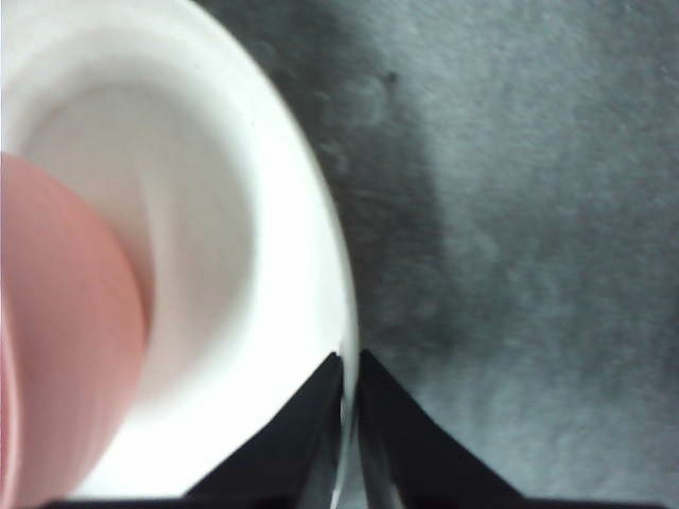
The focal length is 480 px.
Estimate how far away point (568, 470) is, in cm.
11.8
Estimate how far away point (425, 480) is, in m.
0.069
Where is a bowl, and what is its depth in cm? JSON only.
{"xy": [53, 319], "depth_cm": 11.7}
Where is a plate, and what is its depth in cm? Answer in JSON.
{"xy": [213, 212], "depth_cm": 14.5}
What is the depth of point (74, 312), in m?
0.124
